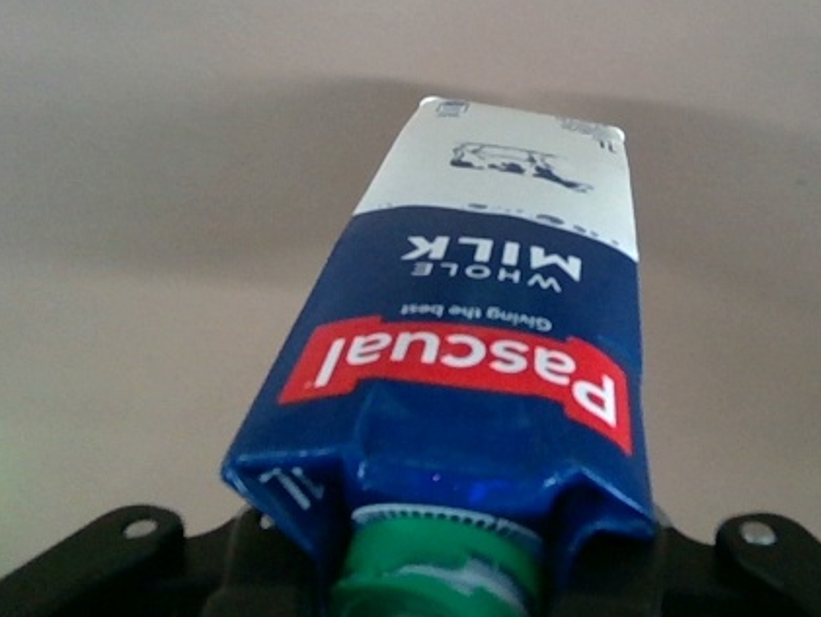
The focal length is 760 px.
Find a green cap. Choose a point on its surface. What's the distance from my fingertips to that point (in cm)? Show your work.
Where the fingertips would meet: pixel (461, 487), depth ≈ 16.4 cm
Green cap: pixel (439, 584), depth ≈ 9.7 cm
Forward = object depth - fingertip depth = 9.7 - 16.4 = -6.7 cm
Right of the fingertips ≈ 0.1 cm
Down from the fingertips ≈ -1.3 cm
Straight-line distance = √(forward² + right² + down²) = √((-6.7)² + 0.1² + (-1.3)²) = 6.8 cm
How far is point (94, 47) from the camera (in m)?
0.362
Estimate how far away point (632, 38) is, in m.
0.358
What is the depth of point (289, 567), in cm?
10.0
